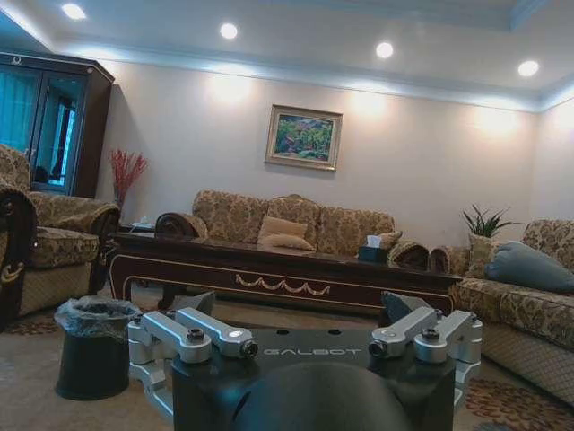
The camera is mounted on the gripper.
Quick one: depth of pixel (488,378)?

1796 millimetres.

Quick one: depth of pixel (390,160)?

3962 millimetres.

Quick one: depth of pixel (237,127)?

3979 millimetres.

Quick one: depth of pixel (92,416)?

1049 millimetres.

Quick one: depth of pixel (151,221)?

3874 millimetres.

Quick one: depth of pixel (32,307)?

1823 millimetres.

